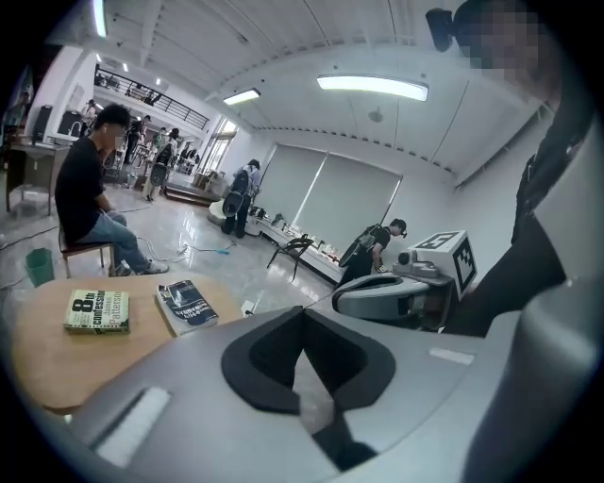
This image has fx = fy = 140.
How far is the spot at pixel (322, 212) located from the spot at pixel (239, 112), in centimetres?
Approximately 381.6 centimetres.
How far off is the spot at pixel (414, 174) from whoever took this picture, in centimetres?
Approximately 219.5 centimetres.
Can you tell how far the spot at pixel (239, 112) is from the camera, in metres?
Approximately 3.095 metres.
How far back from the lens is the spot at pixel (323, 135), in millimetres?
Approximately 3050 millimetres.
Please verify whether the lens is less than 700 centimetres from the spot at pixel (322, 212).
Yes.
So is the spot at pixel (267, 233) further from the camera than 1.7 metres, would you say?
Yes.
